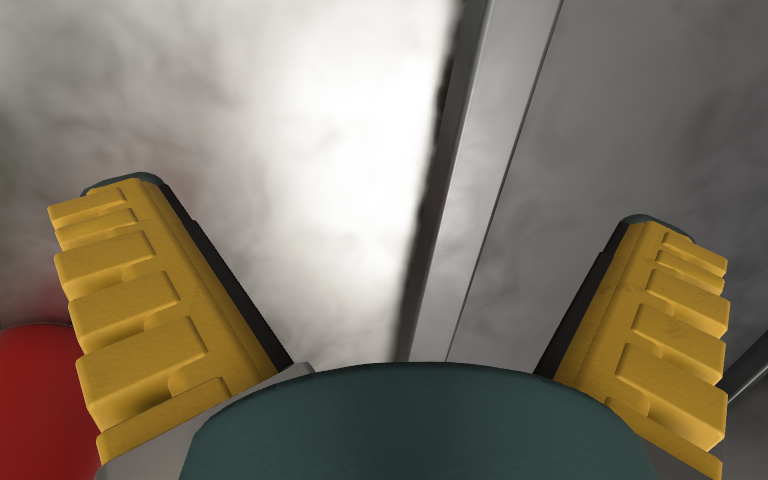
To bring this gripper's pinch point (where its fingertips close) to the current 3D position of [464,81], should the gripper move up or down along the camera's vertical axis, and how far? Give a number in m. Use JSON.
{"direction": "up", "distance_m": 0.087}

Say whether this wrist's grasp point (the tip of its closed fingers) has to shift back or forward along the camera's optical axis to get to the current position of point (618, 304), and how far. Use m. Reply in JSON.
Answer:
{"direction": "back", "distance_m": 0.036}

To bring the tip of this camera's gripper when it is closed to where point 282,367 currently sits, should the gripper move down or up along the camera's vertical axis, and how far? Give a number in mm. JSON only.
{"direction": "down", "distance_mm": 20}

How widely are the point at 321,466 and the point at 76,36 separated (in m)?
0.29

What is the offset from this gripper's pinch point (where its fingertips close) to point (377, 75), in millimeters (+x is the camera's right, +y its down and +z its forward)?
(-7, -102, 148)

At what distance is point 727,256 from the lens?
1.243 ft

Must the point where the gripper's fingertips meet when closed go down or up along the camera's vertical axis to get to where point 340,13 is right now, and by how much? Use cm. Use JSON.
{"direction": "up", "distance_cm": 12.8}

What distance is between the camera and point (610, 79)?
26.4 cm

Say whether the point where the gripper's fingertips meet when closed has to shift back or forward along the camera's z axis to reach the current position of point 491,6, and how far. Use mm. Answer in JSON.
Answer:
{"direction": "forward", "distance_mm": 89}

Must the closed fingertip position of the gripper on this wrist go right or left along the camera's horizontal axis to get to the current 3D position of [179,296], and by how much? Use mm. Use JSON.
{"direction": "left", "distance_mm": 38}

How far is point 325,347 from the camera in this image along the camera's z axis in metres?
0.43

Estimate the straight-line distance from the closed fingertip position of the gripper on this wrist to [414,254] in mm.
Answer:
247

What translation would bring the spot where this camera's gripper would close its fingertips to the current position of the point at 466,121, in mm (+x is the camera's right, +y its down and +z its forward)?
(44, -67, 126)

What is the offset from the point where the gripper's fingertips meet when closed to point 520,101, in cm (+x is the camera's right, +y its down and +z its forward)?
(7.3, -7.7, 12.1)

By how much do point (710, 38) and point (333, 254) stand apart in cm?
28.7

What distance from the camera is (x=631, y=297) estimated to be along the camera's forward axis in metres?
0.08

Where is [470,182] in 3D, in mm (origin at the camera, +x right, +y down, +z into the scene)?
(54, -36, 270)

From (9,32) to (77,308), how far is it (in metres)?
0.26

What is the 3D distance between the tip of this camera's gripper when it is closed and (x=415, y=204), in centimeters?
21.6

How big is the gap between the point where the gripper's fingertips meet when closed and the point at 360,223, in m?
0.22
